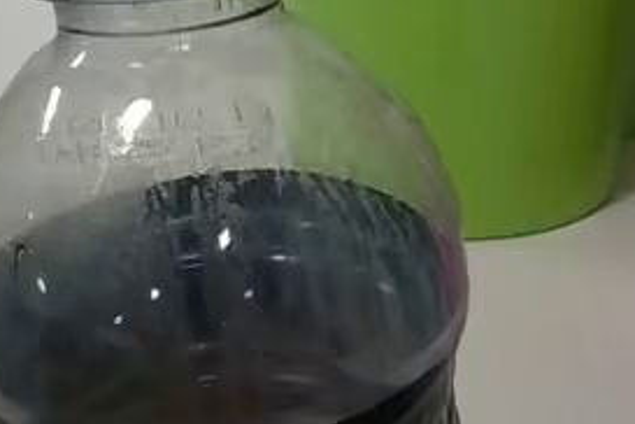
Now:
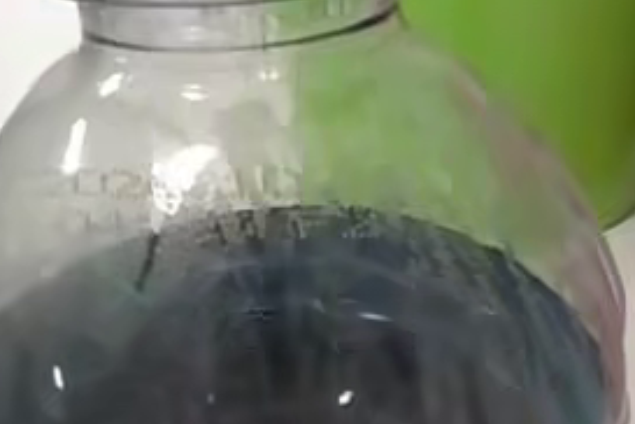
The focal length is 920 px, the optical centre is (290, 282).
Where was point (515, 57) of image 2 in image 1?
[491, 59]
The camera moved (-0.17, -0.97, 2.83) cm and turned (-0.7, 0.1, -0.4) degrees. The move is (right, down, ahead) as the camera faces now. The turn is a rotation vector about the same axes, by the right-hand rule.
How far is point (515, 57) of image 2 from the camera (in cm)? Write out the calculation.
Match in image 1: (491, 59)
Lens distortion: small
With the camera's turn undone = (491, 59) rotated by (0.7, -0.1, 0.4) degrees = (492, 49)
Parallax in x = 492 - 515 = -23 px
Pixels from centre = 492 - 290 = 202 px
Depth = (focal length · move right - pixels from centre · move ahead) / parallax = (920 · (-0.17) - 202 · 2.83) / (-23) = (-156.4 - 571.66) / (-23) = -728.06 / (-23) = 31.7 cm
